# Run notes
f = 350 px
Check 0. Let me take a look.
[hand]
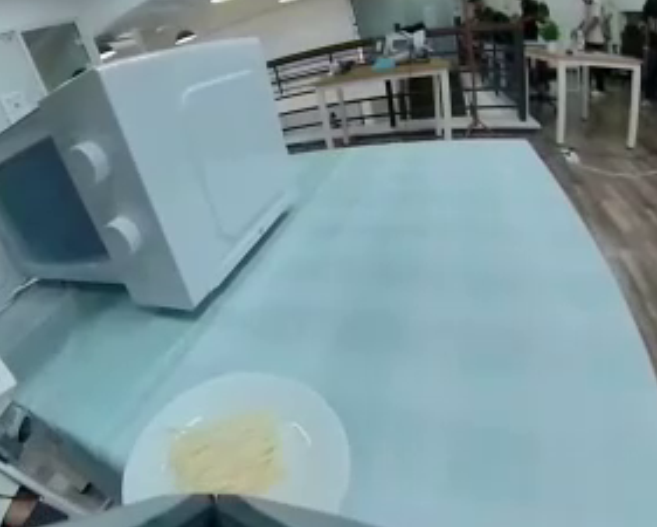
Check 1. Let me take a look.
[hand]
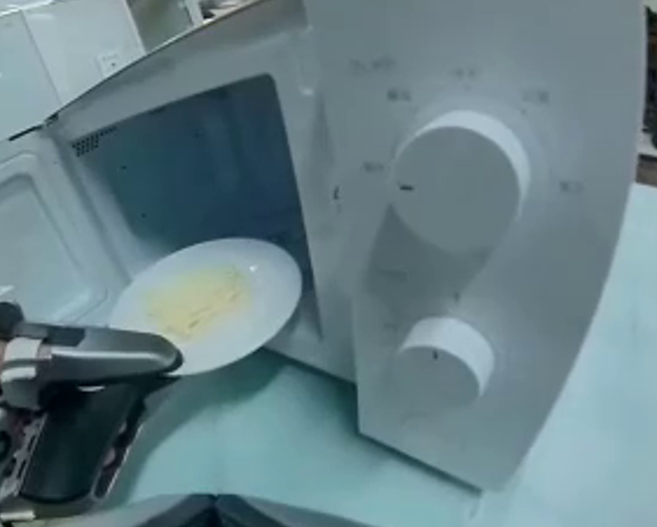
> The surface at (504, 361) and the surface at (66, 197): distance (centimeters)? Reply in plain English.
Roughly 39.2 cm in a straight line.
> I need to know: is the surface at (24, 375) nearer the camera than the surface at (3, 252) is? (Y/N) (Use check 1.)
Y
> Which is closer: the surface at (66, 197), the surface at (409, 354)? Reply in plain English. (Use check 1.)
It looks like the surface at (409, 354) is nearer.
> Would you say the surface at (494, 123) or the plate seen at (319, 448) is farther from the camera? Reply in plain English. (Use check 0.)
The more distant is the surface at (494, 123).
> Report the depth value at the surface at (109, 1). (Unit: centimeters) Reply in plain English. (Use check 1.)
That's 260.2 cm.
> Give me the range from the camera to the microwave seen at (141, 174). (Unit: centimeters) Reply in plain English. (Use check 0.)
The microwave seen at (141, 174) sits about 25.3 cm away.
